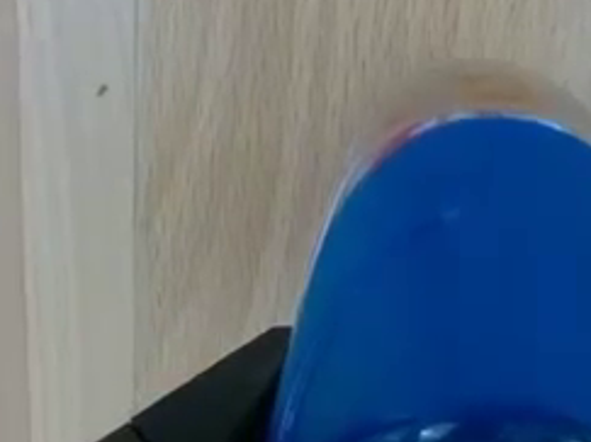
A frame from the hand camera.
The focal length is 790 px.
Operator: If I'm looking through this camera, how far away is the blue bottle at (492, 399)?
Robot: 6.5 cm
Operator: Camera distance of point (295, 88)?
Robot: 15.3 cm
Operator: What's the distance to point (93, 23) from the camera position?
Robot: 19.5 cm
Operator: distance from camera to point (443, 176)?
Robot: 8.0 cm
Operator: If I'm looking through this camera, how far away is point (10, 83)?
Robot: 20.1 cm
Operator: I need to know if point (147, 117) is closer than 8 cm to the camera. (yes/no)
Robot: no
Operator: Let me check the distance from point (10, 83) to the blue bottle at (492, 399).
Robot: 16.8 cm
